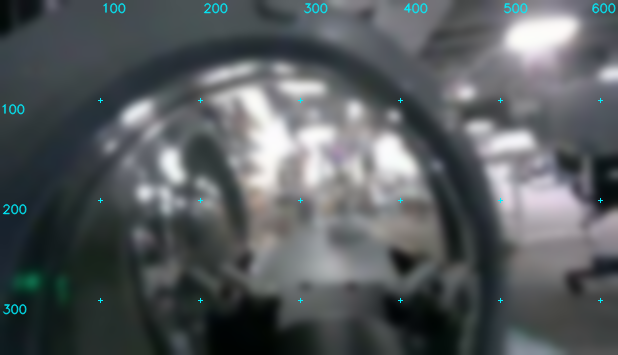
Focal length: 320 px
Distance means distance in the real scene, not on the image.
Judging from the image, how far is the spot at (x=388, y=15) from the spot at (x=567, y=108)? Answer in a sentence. The real-world distance between the spot at (x=388, y=15) and the spot at (x=567, y=108) is approximately 5.35m.
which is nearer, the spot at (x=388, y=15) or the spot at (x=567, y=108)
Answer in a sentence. When the spot at (x=388, y=15) and the spot at (x=567, y=108) are compared by distance to the camera, the closer is the spot at (x=567, y=108).
